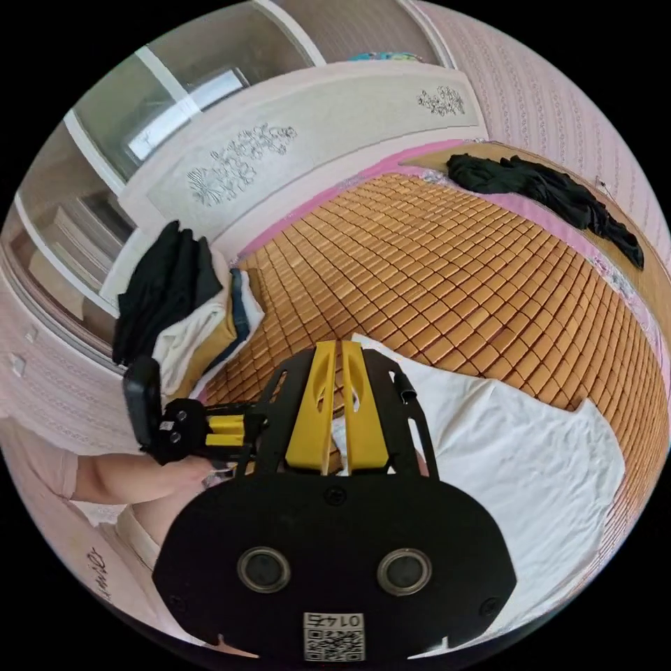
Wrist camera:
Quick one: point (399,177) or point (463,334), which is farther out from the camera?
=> point (399,177)
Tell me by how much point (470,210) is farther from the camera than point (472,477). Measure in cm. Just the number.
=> 17.5
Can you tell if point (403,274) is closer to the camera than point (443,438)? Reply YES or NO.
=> NO
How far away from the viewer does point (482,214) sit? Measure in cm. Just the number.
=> 29.4
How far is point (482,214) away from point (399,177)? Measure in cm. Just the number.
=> 34.7
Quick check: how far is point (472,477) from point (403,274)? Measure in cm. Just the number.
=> 28.8
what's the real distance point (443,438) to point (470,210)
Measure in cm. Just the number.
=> 45.3
